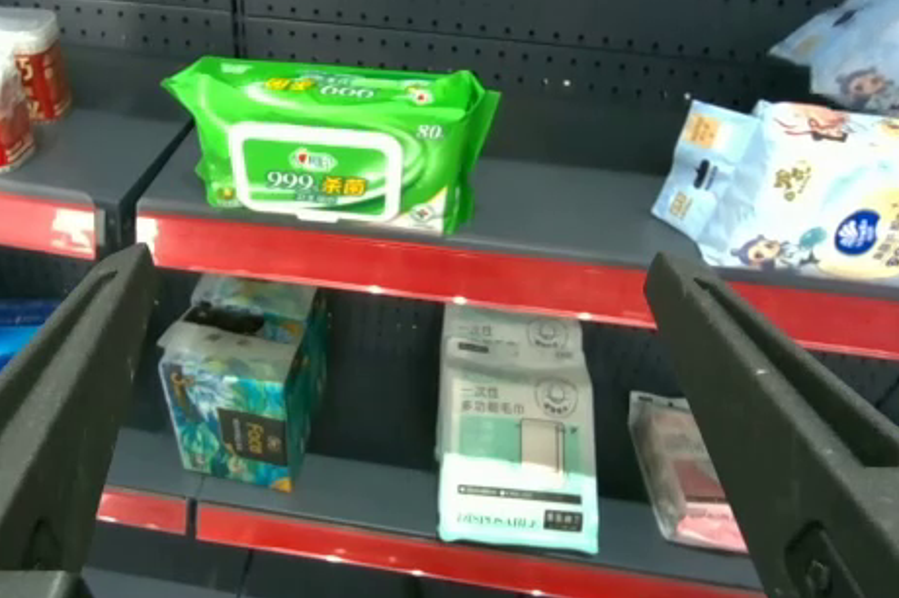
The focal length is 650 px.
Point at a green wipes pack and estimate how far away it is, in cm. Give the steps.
Pixel: (339, 143)
Edges: (201, 137), (478, 153)
Size in pixels = √((478 − 201)² + (153 − 137)²) = 277 px
Real size ≈ 18.6 cm
Depth = focal length × real size ÷ size in pixels = 650 × 18.6 ÷ 277 = 43.6 cm
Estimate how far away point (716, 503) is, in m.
0.72
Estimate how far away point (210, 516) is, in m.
0.70
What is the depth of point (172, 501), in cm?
70.3
